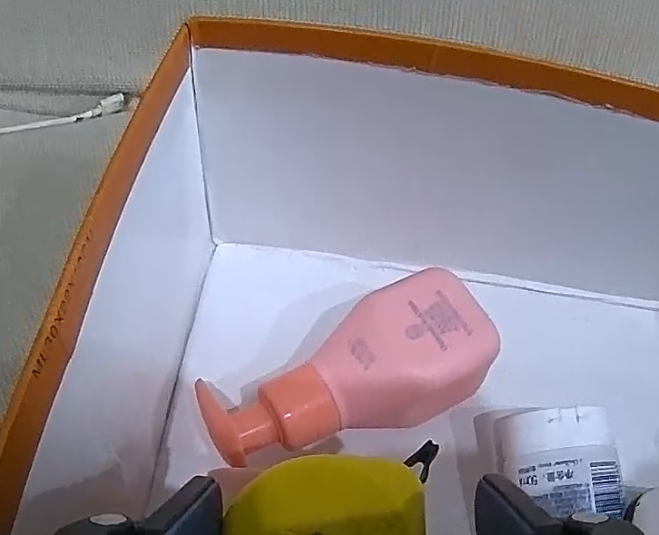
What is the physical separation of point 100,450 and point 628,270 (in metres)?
0.22

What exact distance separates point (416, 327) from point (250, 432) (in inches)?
2.56

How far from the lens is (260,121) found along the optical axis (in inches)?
9.05

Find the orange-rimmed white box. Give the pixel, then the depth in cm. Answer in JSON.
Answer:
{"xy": [527, 68], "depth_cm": 19.6}

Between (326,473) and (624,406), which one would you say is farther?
(624,406)

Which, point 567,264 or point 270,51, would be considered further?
point 567,264

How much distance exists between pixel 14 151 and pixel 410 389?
0.27m

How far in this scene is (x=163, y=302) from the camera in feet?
0.73

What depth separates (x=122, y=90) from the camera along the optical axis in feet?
1.29

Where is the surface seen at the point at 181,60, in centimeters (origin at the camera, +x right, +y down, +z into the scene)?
(-4.7, -6.6, 20.3)

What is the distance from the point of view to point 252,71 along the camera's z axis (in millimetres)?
212

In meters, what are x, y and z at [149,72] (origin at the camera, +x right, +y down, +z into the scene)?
(-0.109, -0.119, 0.383)

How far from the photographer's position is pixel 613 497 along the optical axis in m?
0.20

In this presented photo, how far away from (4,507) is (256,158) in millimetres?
159

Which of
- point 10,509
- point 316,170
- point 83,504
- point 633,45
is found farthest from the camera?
point 633,45

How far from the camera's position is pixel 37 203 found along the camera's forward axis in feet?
1.04

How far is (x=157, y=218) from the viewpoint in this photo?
0.21 metres

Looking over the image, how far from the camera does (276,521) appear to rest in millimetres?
123
